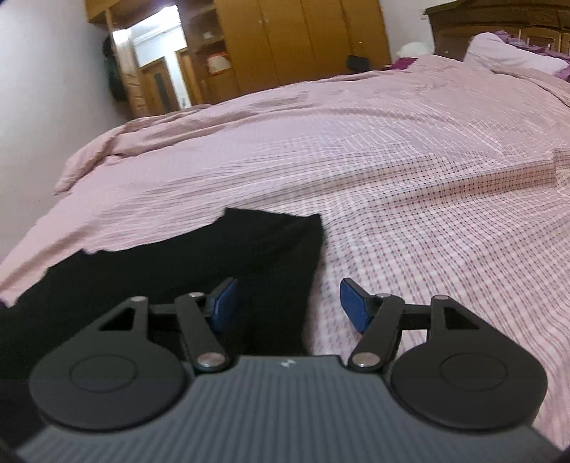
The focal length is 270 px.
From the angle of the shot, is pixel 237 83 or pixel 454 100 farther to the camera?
pixel 237 83

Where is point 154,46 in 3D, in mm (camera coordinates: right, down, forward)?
(-1883, -2439, 2761)

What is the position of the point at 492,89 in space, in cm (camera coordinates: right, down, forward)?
(65.0, -42.0, 58.1)

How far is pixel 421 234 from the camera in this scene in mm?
217

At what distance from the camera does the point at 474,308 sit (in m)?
0.14

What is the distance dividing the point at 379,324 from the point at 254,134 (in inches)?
24.08

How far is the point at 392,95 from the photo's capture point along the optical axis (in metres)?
0.71

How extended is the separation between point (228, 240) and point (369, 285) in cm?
15.0

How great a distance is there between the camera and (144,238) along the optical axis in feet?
1.07

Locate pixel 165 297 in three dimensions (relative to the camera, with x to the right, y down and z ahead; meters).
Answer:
(-0.111, 0.068, 0.214)

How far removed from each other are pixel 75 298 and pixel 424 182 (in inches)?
17.53

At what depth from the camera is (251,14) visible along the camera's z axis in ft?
6.79

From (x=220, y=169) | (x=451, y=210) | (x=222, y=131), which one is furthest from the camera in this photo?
(x=222, y=131)

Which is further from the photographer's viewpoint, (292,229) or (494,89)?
(494,89)

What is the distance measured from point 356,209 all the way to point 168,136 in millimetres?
837

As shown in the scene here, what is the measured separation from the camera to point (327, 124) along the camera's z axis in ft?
1.83

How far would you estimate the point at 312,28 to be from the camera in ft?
7.16

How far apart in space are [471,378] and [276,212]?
0.27 m

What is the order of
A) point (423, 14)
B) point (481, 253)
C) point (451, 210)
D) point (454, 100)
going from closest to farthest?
1. point (481, 253)
2. point (451, 210)
3. point (454, 100)
4. point (423, 14)

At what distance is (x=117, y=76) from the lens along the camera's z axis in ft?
7.13

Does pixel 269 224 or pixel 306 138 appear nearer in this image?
pixel 269 224

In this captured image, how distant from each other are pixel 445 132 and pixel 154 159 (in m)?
0.74

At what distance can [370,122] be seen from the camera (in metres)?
0.51
